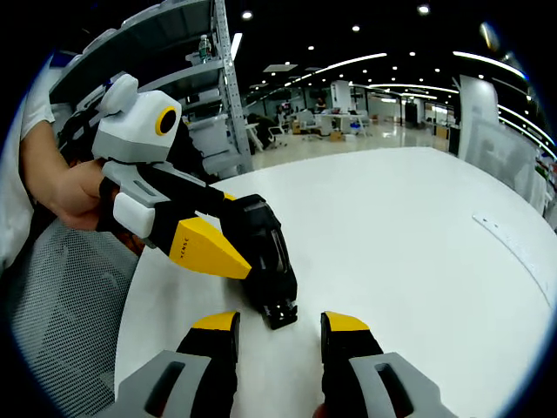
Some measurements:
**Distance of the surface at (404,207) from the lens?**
0.247 meters.

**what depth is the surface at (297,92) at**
4.842 meters.

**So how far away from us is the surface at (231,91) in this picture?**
0.744 meters.

